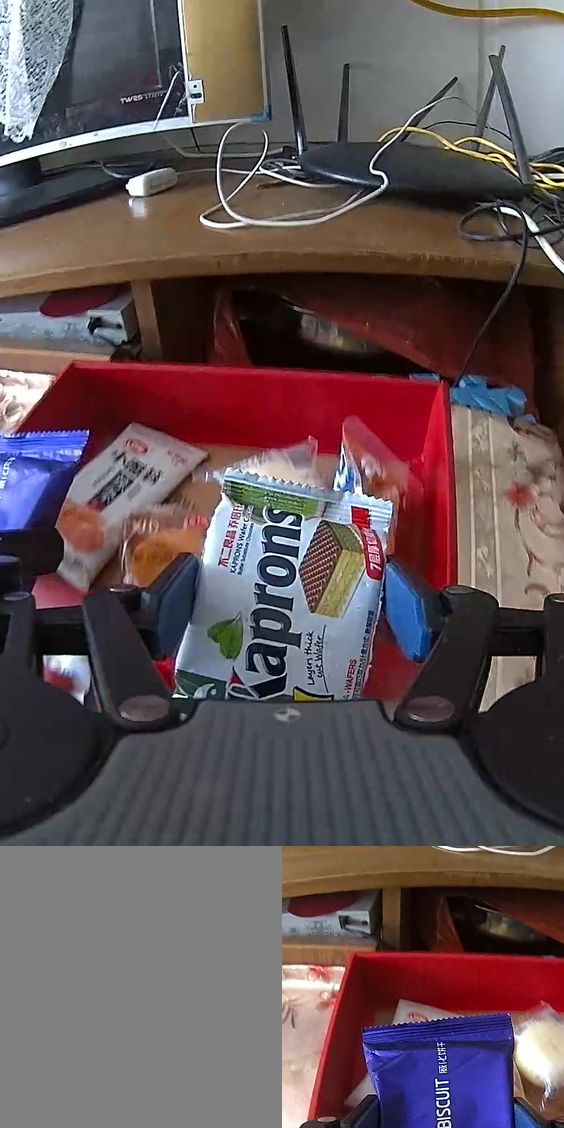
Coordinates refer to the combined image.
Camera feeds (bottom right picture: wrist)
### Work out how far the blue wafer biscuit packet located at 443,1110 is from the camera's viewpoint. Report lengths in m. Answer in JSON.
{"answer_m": 0.136}

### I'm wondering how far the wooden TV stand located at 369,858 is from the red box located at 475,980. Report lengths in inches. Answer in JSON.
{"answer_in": 6.7}

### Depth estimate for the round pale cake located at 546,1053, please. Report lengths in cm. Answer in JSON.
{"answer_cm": 25.9}

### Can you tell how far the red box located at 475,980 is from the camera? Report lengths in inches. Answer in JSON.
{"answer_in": 12.8}

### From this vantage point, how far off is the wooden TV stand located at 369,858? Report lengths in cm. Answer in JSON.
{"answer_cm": 33.9}

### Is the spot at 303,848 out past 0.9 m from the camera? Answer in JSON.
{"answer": false}

